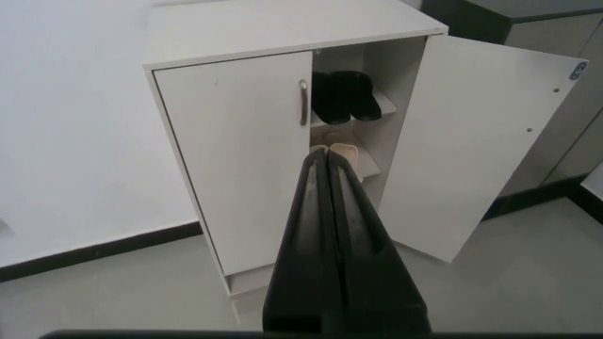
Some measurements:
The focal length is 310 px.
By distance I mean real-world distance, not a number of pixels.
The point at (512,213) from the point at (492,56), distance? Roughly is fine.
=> roughly 100 cm
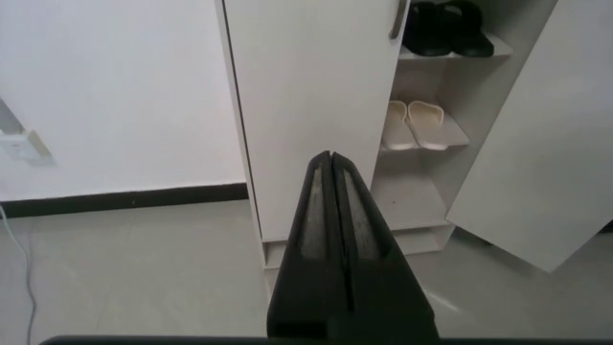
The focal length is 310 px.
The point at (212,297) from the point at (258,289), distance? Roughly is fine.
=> roughly 13 cm
